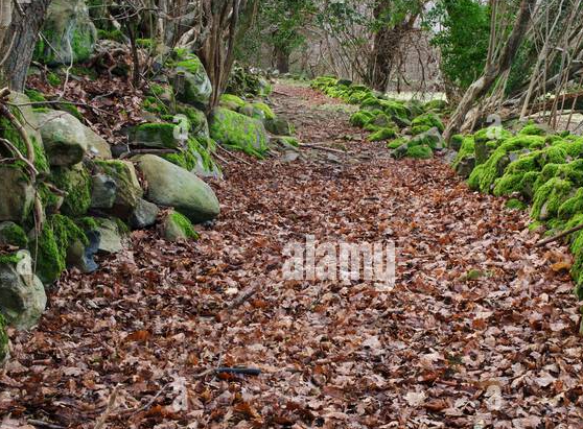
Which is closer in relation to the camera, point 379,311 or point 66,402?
point 66,402

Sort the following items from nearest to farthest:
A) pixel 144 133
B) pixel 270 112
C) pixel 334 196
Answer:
1. pixel 144 133
2. pixel 334 196
3. pixel 270 112

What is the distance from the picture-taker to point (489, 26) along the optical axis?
18.5m

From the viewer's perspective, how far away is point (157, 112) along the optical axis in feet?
35.9

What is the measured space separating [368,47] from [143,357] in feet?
77.9

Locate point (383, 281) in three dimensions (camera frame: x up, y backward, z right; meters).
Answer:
(-0.71, -7.89, 0.98)

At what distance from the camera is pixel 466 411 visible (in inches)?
201

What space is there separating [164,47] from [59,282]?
6.59 meters

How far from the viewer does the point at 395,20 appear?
2497 centimetres

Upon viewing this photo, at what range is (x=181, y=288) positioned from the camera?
7.54 metres

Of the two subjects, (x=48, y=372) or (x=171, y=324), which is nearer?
(x=48, y=372)

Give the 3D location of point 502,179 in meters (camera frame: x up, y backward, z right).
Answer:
(0.49, -10.67, 2.98)

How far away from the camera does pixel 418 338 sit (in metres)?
6.38

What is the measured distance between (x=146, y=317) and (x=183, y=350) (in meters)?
0.75

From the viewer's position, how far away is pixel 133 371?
5764mm

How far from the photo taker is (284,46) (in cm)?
2480

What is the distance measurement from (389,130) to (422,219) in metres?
8.14

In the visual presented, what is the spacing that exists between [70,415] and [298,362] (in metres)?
1.86

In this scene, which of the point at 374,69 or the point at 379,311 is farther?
the point at 374,69

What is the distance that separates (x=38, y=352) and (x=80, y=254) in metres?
1.65

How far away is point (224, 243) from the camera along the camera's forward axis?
9.06 metres

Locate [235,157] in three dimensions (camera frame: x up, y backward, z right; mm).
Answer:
(948, -13355, -940)

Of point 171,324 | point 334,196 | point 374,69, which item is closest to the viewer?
point 171,324
